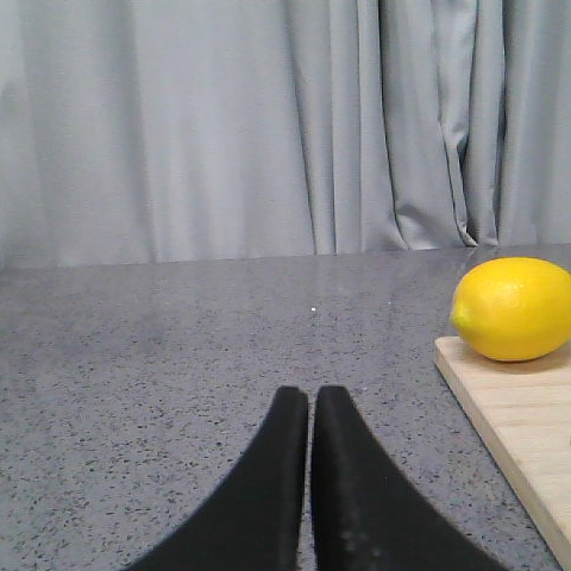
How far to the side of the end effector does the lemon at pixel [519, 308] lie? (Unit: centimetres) Right: 12.3 cm.
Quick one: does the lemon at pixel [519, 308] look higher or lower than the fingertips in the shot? Higher.
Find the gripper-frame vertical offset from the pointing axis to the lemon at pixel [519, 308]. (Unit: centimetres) Down: 7.3 cm.
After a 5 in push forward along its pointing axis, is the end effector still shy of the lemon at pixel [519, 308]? Yes.
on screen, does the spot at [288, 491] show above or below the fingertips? Below.
